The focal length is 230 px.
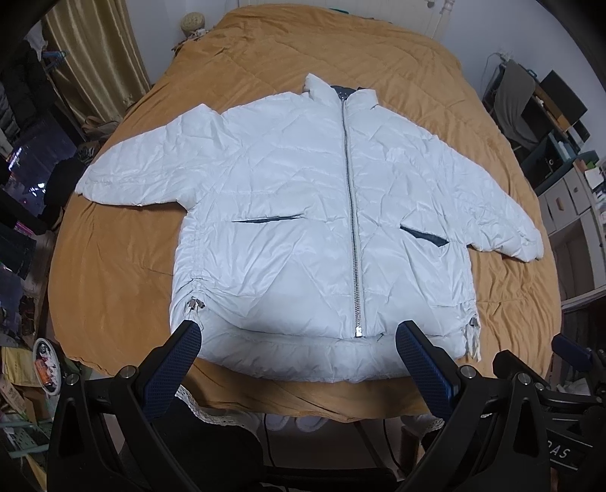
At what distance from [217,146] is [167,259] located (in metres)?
0.329

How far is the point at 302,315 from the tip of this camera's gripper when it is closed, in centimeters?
27.0

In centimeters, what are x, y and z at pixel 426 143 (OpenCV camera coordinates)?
(42.5, -36.7, 64.0)

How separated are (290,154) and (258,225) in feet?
0.770

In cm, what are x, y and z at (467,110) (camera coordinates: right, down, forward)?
(97.7, -83.2, 90.4)

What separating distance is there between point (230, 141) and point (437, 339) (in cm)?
70.6

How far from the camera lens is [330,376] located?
14.14 inches

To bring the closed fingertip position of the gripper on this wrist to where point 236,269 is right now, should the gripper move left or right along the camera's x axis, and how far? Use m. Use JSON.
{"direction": "left", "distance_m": 0.123}

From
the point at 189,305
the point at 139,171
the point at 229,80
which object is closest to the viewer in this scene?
the point at 189,305

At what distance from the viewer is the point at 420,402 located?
36.1 centimetres

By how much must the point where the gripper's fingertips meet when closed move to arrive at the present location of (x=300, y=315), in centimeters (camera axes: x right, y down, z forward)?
(0.0, 7.3, 26.0)

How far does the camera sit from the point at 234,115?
636 mm

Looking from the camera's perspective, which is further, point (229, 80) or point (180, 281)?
point (229, 80)

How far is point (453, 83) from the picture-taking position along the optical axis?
1037 mm

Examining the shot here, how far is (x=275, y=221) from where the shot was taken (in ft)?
1.611

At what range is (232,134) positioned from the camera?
0.593 metres

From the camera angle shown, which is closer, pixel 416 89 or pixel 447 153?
pixel 447 153

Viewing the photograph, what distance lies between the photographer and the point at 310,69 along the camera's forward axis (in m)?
0.859

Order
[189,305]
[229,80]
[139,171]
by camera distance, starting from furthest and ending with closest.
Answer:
[229,80] → [139,171] → [189,305]

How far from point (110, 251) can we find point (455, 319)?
865 millimetres

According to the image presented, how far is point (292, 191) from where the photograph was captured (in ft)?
1.740

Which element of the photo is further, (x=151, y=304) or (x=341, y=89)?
(x=341, y=89)

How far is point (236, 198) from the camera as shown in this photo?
20.20 inches

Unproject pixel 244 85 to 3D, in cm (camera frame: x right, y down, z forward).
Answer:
(-22.9, -68.8, 76.2)

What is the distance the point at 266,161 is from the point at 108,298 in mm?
535

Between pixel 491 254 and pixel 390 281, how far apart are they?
0.453 m

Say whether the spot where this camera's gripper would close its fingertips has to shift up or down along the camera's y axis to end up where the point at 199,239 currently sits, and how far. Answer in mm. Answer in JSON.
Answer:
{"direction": "up", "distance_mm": 63}
